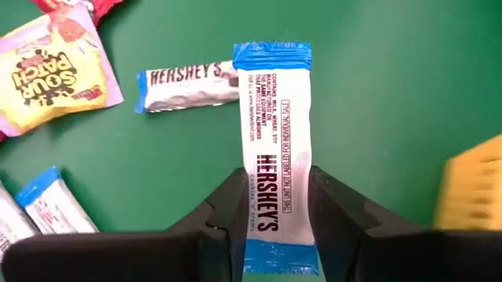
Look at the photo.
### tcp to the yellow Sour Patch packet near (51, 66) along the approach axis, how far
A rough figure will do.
0.09 m.

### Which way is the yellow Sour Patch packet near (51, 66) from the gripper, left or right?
Left.

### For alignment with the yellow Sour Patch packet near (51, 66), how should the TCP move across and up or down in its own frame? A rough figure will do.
Left 0.15 m / up 0.04 m.

